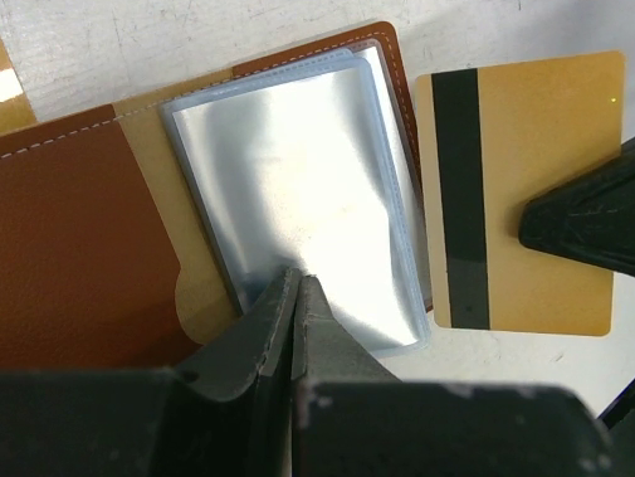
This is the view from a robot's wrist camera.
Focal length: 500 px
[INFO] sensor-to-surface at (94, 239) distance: 12.4 cm
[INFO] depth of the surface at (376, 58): 15.4 cm
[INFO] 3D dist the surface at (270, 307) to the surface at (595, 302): 9.9 cm
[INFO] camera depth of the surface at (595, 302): 14.6 cm
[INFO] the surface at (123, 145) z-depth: 12.5 cm
